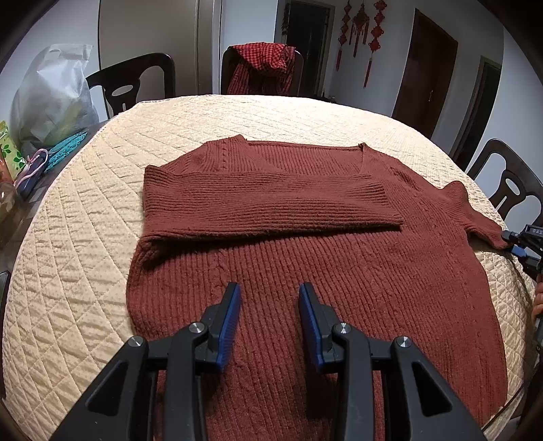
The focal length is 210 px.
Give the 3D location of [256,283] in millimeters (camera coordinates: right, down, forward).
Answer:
(-8, 31, 125)

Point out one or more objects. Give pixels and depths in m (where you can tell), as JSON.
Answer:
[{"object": "quilt", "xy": [85, 271]}, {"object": "sweater", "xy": [305, 271], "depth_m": 0.134}]

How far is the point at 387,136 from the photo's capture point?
1.186ft

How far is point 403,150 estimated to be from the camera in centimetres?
32.4

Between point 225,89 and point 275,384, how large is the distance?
109.5cm

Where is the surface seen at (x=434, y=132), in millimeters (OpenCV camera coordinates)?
(2268, -1349, 1923)

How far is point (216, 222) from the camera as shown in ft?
0.483

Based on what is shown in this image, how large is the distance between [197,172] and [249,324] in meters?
0.156

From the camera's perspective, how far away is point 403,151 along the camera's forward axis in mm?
321

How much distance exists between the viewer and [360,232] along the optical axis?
16.3cm

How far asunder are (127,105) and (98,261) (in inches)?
27.10

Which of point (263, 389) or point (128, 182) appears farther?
point (128, 182)

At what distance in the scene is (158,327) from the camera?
9.9 centimetres

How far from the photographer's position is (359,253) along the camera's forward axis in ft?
0.485

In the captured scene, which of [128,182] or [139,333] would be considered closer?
[139,333]

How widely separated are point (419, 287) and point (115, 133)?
0.520 metres

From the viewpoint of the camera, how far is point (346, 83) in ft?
7.271

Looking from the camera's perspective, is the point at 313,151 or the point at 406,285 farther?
the point at 313,151
